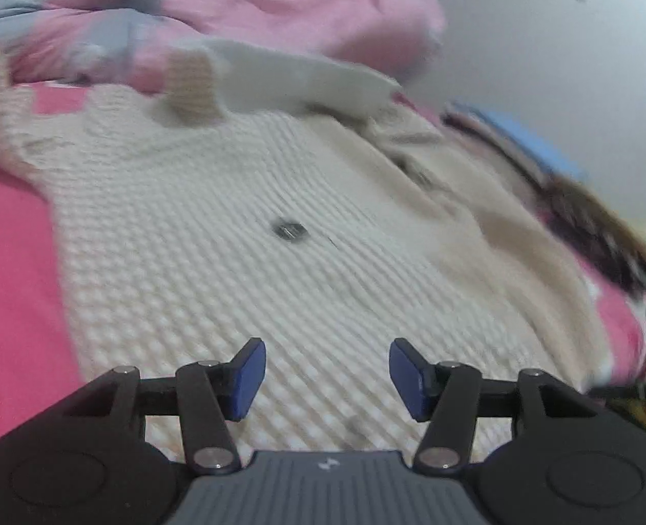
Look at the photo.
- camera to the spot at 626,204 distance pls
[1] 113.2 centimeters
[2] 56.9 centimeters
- 1
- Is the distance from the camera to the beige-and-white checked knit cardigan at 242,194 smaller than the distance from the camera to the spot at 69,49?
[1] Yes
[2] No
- 1
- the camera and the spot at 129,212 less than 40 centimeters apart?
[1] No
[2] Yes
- 2
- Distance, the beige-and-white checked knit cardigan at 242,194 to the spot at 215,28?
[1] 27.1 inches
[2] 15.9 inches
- 2
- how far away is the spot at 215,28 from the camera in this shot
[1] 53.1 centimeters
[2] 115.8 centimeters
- 1
